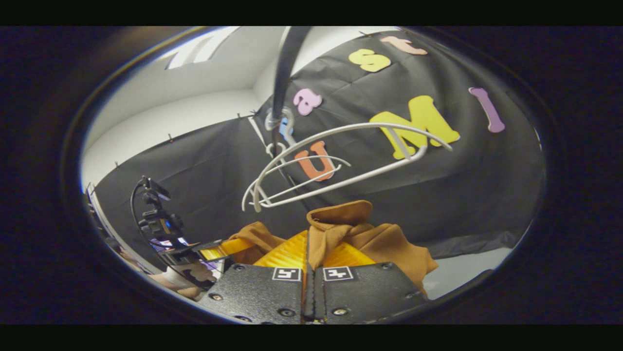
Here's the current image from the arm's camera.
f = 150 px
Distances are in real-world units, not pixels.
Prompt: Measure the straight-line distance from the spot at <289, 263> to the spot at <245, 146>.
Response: Roughly 1109 mm.

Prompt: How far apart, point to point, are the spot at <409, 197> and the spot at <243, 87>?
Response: I get 2097 mm.

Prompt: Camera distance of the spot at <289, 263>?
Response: Roughly 84 mm from the viewpoint.

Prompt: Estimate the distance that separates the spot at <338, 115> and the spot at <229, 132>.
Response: Approximately 889 mm.

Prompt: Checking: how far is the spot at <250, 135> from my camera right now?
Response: It's roughly 945 mm from the lens.

